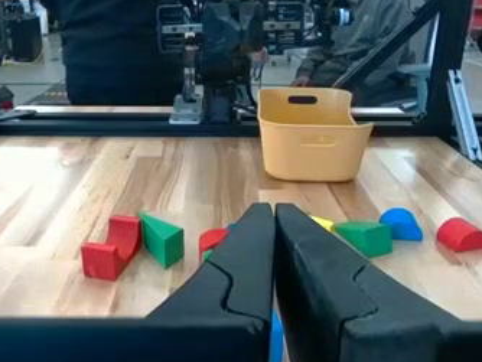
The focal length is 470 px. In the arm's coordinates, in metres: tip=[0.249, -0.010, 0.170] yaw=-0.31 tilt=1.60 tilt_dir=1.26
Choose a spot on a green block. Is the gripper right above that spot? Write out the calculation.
Green block: at (162, 235)
Where the gripper would land: below the image
Error right in the image: about -0.074 m
Error up in the image: about 0.268 m
Image right, in the arm's axes = (cos(yaw), sin(yaw)) = (cos(-0.31), sin(-0.31)) = (0.952, -0.305)
Image up, in the arm's axes = (-sin(yaw), cos(yaw)) = (0.305, 0.952)
Move = error right * image right + error up * image up = -0.074 * (0.952, -0.305) + 0.268 * (0.305, 0.952) = (0.011, 0.278) m
New position = tip + move = (0.249, -0.010) + (0.011, 0.278) = (0.260, 0.268) m
Length of the move = sqrt(0.011^2 + 0.278^2) = 0.278 m
Lined up (within 0.02 m)? 0.278 >= 0.02, so no
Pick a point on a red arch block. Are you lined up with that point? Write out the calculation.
Red arch block: at (107, 257)
Where the gripper would land: below the image
Error right in the image: about -0.116 m
Error up in the image: about 0.242 m
Image right, in the arm's axes = (cos(yaw), sin(yaw)) = (cos(-0.31), sin(-0.31)) = (0.952, -0.305)
Image up, in the arm's axes = (-sin(yaw), cos(yaw)) = (0.305, 0.952)
Move = error right * image right + error up * image up = -0.116 * (0.952, -0.305) + 0.242 * (0.305, 0.952) = (-0.037, 0.266) m
New position = tip + move = (0.249, -0.010) + (-0.037, 0.266) = (0.212, 0.256) m
Length of the move = sqrt((-0.037)^2 + 0.266^2) = 0.269 m
Lined up (within 0.02 m)? 0.269 >= 0.02, so no
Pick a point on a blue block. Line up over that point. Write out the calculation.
Blue block: at (399, 218)
Where the gripper would land: below the image
Error right in the image: about 0.154 m
Error up in the image: about 0.325 m
Image right, in the arm's axes = (cos(yaw), sin(yaw)) = (cos(-0.31), sin(-0.31)) = (0.952, -0.305)
Image up, in the arm's axes = (-sin(yaw), cos(yaw)) = (0.305, 0.952)
Move = error right * image right + error up * image up = 0.154 * (0.952, -0.305) + 0.325 * (0.305, 0.952) = (0.246, 0.262) m
New position = tip + move = (0.249, -0.010) + (0.246, 0.262) = (0.495, 0.252) m
Length of the move = sqrt(0.246^2 + 0.262^2) = 0.359 m
Already lined up (within 0.02 m)? 0.359 >= 0.02, so no
